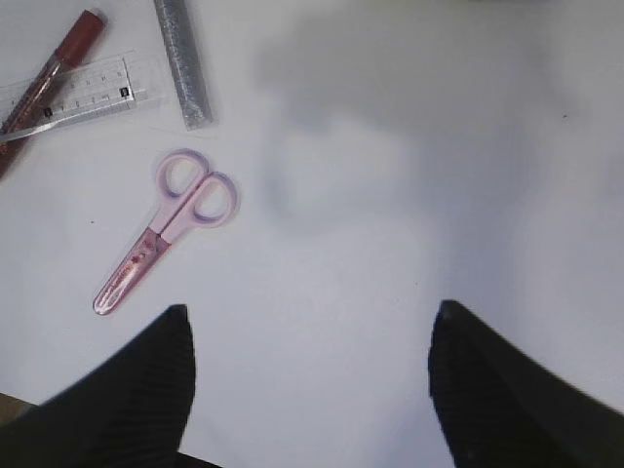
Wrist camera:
- Which of the gripper's sides, right or left, faces away from the red glue seen at (49,79) from the wrist camera's view?
Options: left | right
- right
- If the red glue seen at (49,79) were packed so it is in the same image column as the silver glue seen at (182,63), would that mean pushing it left?
Options: yes | no
- no
- Would turning the camera left reduce the error in centring the silver glue seen at (182,63)?
Options: no | yes
- yes
